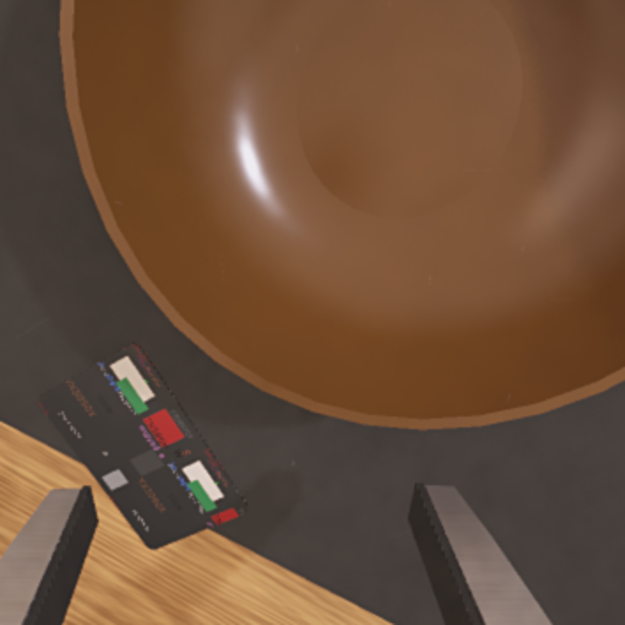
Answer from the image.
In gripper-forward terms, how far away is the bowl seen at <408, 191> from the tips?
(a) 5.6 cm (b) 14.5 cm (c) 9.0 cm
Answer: (a)
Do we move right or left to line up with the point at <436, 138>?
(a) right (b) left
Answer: (a)
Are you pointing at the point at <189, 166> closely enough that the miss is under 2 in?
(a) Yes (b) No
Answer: (b)
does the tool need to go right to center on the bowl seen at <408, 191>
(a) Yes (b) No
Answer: (a)
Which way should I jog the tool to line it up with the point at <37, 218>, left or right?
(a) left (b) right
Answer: (a)
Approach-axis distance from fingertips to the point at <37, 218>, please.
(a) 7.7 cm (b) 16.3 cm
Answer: (a)
